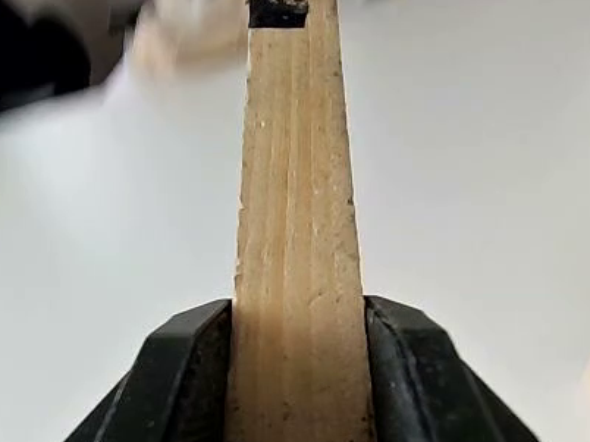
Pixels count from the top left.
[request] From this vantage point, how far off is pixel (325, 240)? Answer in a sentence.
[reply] It's 3.9 inches away.
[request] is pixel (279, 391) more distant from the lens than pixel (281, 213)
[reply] no
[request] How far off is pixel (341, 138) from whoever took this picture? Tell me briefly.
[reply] 4.7 inches from the camera.
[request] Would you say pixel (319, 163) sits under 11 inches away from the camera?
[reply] yes
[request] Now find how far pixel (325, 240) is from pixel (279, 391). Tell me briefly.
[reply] 1.4 inches
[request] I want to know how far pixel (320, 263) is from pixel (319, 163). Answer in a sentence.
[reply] It's about 1.1 inches.
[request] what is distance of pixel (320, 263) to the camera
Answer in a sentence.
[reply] I'd say 3.8 inches.
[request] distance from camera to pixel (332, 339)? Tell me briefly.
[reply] Roughly 3.4 inches.
